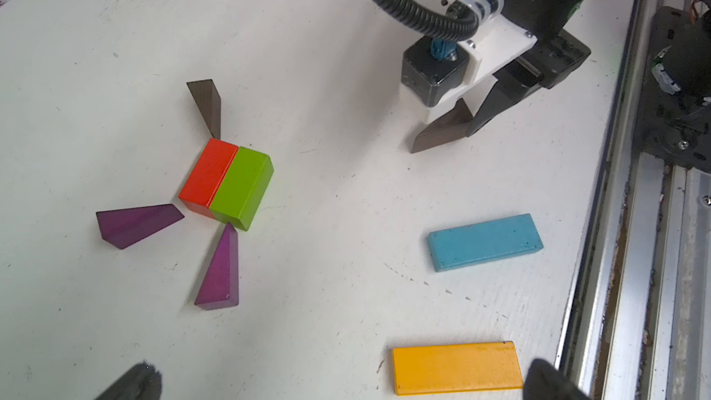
Hey, how wide's the green brick? Answer: 3.5 cm
the depth at the green brick? Answer: 30.9 cm
What is the length of the green brick at its widest or tallest, whichever is longer? Answer: 6.3 cm
